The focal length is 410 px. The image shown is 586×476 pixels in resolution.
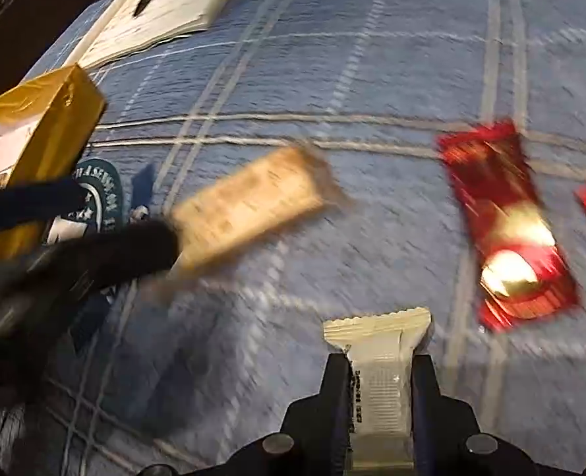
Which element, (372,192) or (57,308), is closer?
(57,308)

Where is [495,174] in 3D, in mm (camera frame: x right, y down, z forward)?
(73, -24, 134)

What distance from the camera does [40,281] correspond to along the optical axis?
0.080m

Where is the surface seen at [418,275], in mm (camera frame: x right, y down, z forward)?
(44, 13, 136)

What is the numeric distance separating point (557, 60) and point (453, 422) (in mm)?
180

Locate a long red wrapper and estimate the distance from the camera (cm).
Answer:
[506, 235], 12.1 cm

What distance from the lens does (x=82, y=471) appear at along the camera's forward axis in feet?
0.489

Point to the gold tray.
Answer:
(28, 132)

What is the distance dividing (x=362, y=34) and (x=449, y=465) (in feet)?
0.704

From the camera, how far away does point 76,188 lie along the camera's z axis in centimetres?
16.7

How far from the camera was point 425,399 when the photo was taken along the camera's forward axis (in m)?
0.086

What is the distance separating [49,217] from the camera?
159 millimetres

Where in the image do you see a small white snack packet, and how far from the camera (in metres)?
[380, 374], 0.105 metres

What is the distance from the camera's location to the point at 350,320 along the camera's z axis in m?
0.131

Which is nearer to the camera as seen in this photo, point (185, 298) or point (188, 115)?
point (185, 298)

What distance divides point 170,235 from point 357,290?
0.067m

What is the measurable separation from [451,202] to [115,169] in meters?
0.189

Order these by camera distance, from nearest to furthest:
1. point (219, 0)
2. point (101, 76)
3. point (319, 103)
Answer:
point (319, 103), point (219, 0), point (101, 76)

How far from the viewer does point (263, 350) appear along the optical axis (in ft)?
0.474

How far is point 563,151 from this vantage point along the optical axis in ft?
0.447
